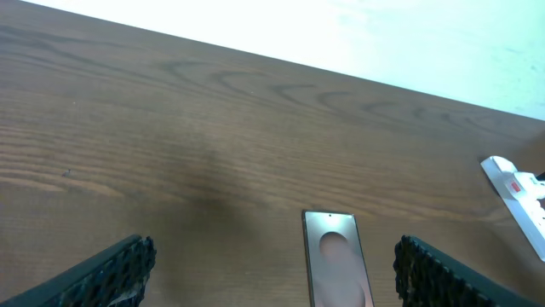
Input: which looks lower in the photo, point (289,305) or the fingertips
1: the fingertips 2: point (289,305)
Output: 2
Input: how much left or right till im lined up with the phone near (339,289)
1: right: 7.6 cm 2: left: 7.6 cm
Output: 1
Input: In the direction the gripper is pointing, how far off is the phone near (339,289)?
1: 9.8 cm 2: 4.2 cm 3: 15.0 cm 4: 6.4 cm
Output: 3
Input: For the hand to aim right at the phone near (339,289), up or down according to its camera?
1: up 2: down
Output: 2
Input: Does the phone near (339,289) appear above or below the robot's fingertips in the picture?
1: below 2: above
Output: 1
